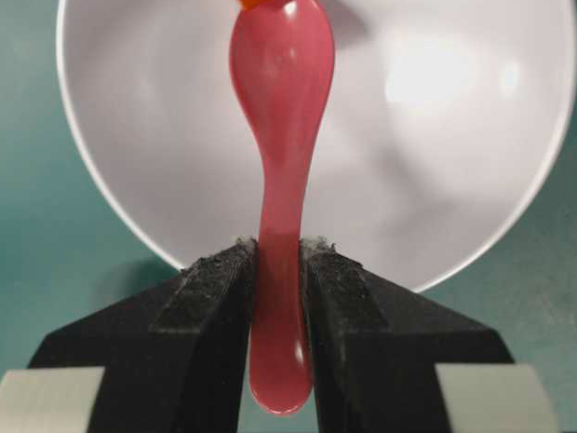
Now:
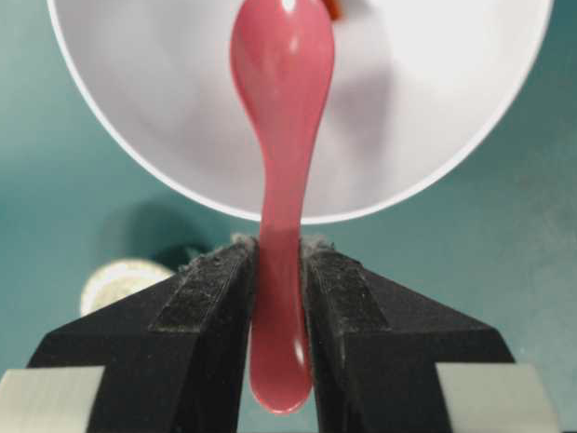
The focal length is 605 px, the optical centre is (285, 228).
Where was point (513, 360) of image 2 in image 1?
on the gripper
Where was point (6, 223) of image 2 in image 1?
[6, 271]
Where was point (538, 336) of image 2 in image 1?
hidden
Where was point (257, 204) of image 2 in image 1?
hidden
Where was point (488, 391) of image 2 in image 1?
on the gripper
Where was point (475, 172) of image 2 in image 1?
hidden
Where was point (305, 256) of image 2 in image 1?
on the gripper
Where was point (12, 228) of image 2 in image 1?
[12, 277]
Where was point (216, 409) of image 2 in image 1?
on the gripper
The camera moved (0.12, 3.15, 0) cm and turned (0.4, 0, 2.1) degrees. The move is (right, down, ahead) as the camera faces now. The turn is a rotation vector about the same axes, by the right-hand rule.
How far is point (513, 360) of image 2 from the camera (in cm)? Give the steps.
Same point in image 1: it moves with the camera, so can't triangulate
Estimated depth ≈ 7.9 cm
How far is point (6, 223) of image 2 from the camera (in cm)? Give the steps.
Same point in image 1: (6, 271)
Lens distortion: small
With the camera's turn undone = (6, 271) rotated by (-0.4, 0, -2.1) degrees = (8, 285)
Parallax in y = 285 - 223 = 62 px
Pixels from centre = 285 - 228 = 57 px
Depth = (focal length × move down - pixels from centre × move ahead) / parallax = (605 × 3.15 - 57 × 0) / 62 = (1905.75 - 0) / 62 = 1905.75 / 62 = 30.7 cm
